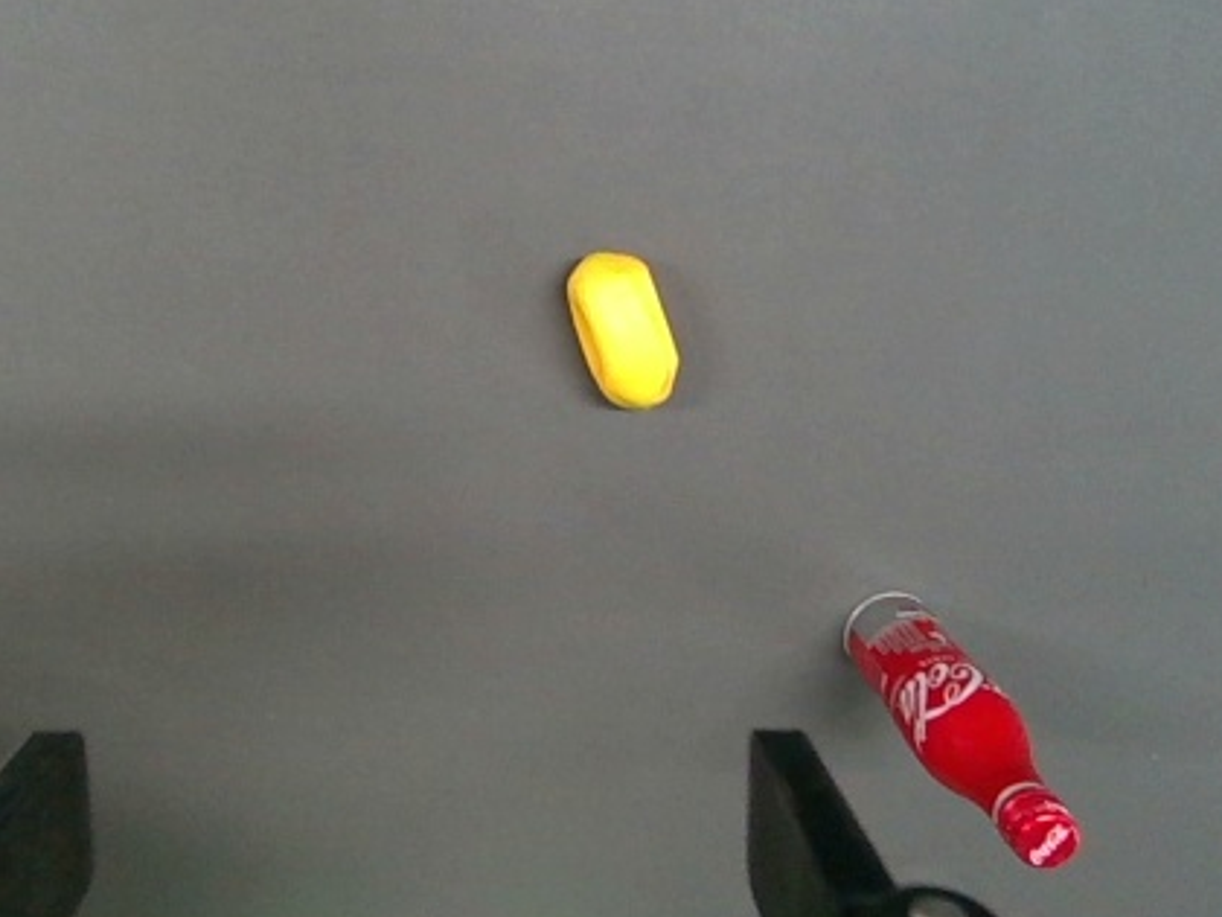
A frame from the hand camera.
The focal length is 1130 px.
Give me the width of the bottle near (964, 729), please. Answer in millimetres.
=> Approximately 51 millimetres.
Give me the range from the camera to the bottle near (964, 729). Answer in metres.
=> It's 0.506 metres away.
